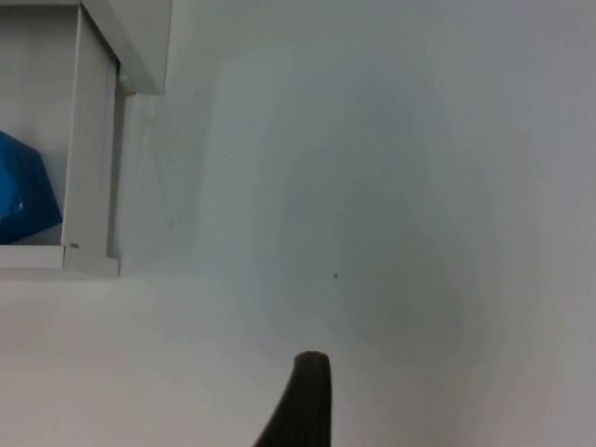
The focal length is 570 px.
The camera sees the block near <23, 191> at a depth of 0.33 meters.
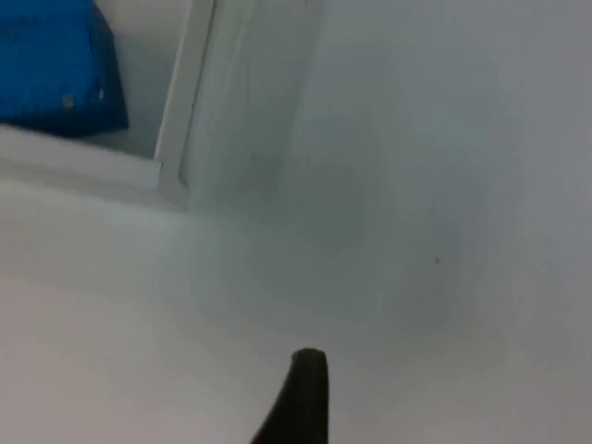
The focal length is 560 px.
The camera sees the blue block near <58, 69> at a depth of 0.25 meters.
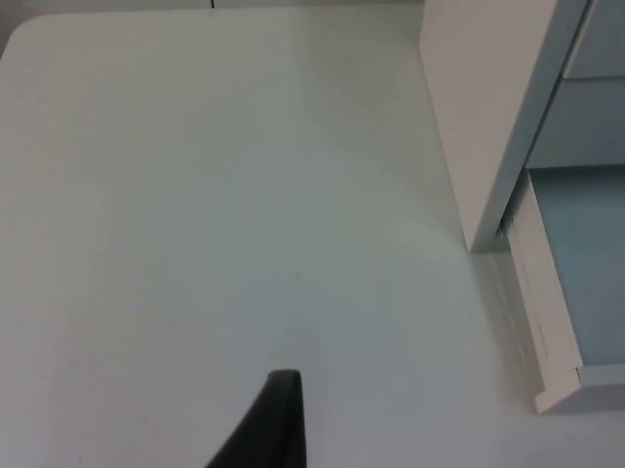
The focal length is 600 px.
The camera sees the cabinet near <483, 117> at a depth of 0.41 meters.
